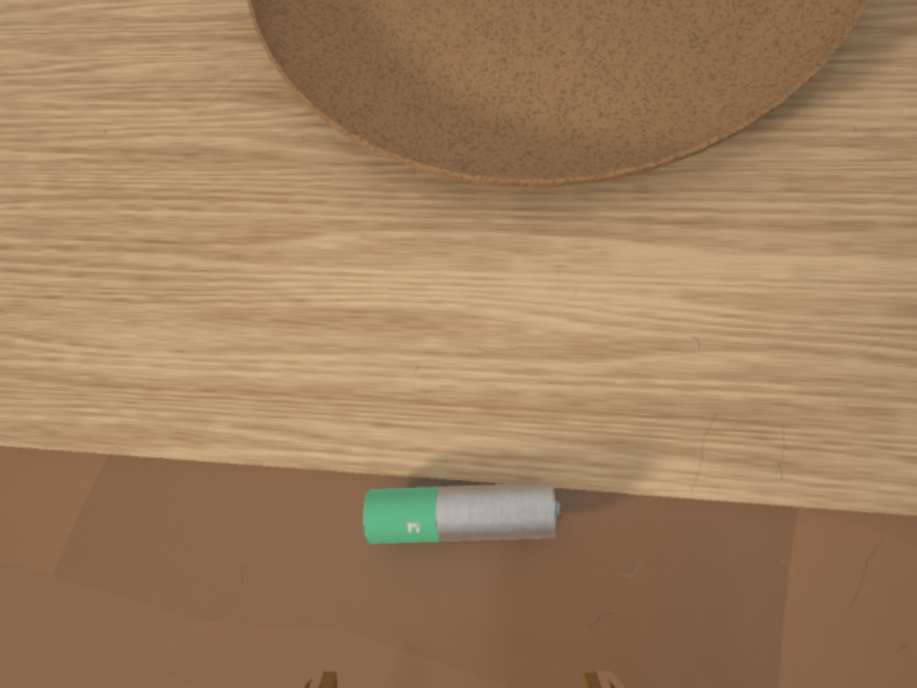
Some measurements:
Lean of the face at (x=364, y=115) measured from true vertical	66°
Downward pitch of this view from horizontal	71°
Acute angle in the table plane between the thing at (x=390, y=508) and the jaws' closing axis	2°
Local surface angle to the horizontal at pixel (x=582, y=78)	0°
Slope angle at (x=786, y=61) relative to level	27°
